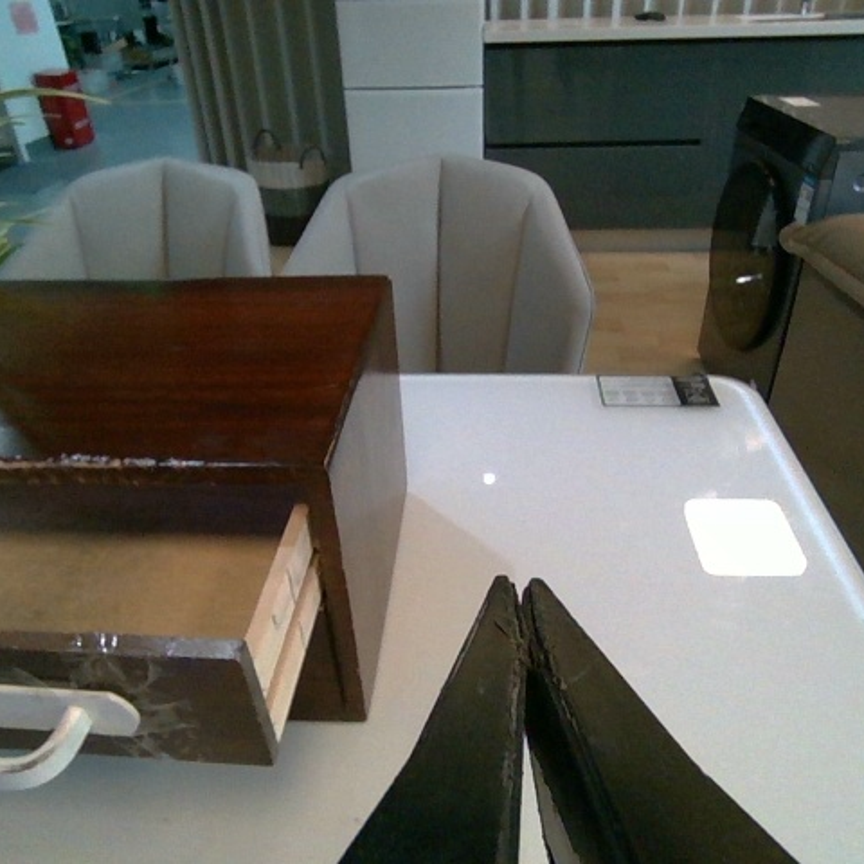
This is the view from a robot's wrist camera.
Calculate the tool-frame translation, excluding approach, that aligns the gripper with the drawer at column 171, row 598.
Left by 17.0 cm, then down by 20.9 cm.
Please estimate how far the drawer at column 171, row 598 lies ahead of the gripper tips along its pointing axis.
About 22.7 cm.
